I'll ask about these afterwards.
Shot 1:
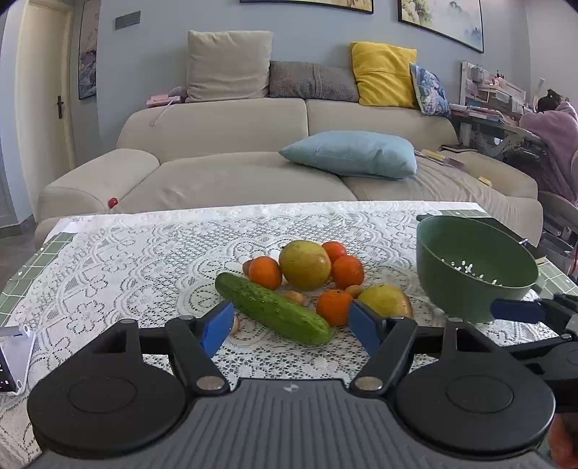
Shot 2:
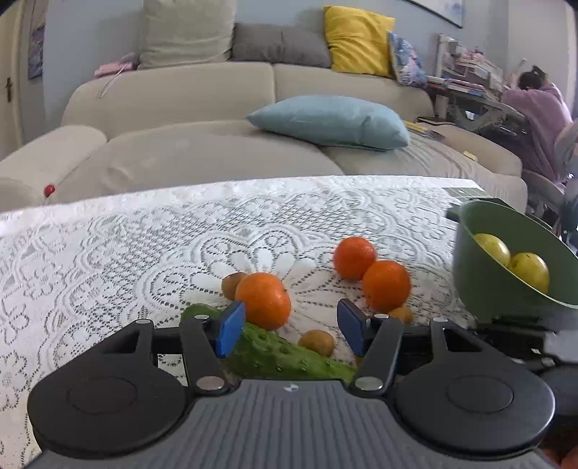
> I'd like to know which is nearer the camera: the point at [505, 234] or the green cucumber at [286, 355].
The green cucumber at [286, 355]
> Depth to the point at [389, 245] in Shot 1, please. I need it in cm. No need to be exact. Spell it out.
Forty-six centimetres
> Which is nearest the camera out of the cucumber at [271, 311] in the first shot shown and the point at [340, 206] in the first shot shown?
The cucumber at [271, 311] in the first shot shown
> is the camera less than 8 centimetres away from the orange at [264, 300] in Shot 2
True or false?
False
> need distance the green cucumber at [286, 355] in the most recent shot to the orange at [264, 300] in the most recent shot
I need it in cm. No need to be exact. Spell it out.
Five centimetres
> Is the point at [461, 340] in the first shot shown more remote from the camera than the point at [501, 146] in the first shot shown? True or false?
False
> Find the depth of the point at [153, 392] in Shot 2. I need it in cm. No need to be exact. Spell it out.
Five centimetres
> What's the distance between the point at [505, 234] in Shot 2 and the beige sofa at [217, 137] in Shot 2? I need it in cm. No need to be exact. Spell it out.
Sixty-seven centimetres
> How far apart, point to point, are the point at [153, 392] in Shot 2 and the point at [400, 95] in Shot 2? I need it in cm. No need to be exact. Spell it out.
One hundred fifty-eight centimetres
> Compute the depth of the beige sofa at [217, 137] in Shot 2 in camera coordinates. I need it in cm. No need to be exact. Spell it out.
Sixty-six centimetres
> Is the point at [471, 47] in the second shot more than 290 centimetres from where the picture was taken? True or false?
False
